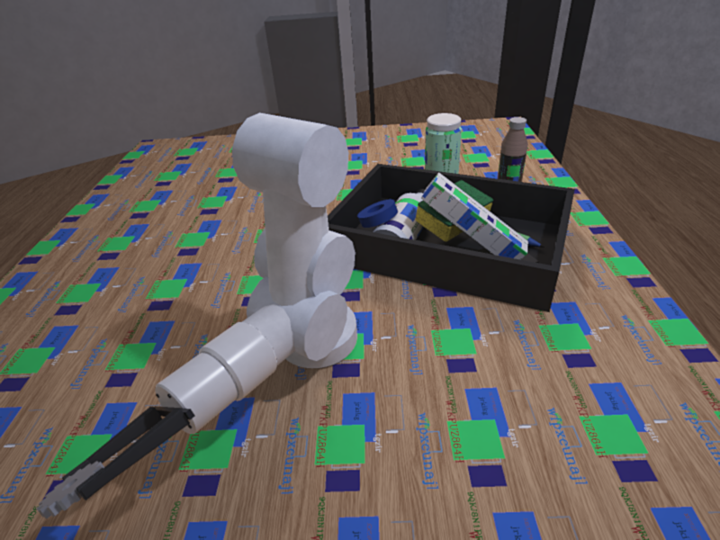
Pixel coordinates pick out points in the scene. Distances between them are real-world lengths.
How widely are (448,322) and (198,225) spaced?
56.2 cm

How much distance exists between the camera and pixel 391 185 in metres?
0.966

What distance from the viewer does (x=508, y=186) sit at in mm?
861

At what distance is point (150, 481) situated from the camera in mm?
509

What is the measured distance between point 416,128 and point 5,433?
113.0 cm

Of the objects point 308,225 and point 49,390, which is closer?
point 308,225

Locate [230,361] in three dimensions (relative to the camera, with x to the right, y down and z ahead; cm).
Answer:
(-13.3, 9.4, 47.8)

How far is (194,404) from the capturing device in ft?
1.469

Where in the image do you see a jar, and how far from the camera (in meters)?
(443, 143), 0.934 meters

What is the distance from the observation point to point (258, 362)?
1.629 feet

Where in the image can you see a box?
(474, 219)

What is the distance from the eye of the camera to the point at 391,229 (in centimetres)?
76.2

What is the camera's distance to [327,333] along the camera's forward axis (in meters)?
0.564

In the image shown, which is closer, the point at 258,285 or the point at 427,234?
the point at 258,285

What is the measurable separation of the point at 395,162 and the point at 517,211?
36.7 cm

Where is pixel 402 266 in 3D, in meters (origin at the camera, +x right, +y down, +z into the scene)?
(0.069, -0.005, 0.751)

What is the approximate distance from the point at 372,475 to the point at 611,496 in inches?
9.51

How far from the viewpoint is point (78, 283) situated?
81.5cm

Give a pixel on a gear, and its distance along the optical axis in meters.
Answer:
[67, 491], 0.383 meters

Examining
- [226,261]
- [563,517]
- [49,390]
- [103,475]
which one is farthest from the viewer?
[226,261]

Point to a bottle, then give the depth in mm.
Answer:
(513, 151), 904 mm
